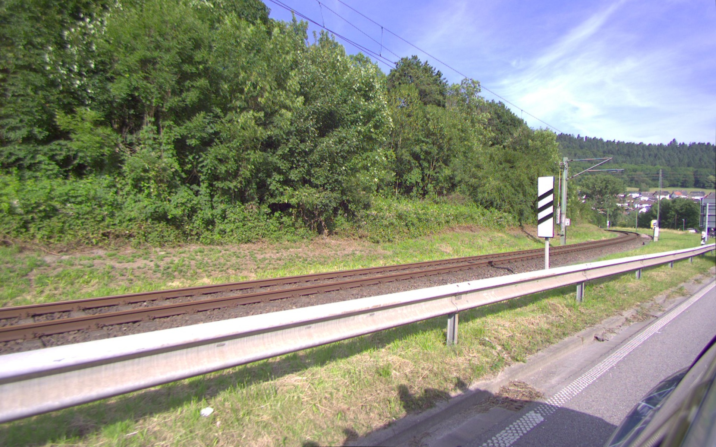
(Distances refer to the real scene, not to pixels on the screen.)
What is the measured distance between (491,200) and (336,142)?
91.5ft

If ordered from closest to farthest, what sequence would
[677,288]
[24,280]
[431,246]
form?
[677,288] → [24,280] → [431,246]

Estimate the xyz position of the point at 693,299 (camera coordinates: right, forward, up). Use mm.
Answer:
(7027, 7656, -1598)

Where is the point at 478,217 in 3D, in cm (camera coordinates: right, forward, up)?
(1124, 3317, 13)

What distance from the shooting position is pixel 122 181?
14870 mm

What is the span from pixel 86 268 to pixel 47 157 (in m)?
9.02

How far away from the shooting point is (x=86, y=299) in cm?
915

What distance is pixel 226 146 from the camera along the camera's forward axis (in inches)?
623

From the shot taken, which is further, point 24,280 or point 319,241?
point 319,241

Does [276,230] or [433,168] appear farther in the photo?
[433,168]

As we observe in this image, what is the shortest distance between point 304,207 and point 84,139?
9016mm

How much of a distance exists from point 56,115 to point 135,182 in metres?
5.25

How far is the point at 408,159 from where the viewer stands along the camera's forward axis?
157 ft

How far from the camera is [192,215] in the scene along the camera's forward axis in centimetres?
1539

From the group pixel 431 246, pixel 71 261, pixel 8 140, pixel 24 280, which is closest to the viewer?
pixel 24 280

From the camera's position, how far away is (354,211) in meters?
22.6

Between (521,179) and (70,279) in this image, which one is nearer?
(70,279)

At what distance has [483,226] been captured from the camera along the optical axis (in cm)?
3368

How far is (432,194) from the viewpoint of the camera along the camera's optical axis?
41734 mm

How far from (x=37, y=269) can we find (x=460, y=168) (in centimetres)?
3928

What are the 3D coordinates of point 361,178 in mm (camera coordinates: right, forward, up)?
(441, 19677, 2076)

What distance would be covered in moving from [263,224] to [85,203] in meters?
6.83

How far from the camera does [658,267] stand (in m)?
11.3
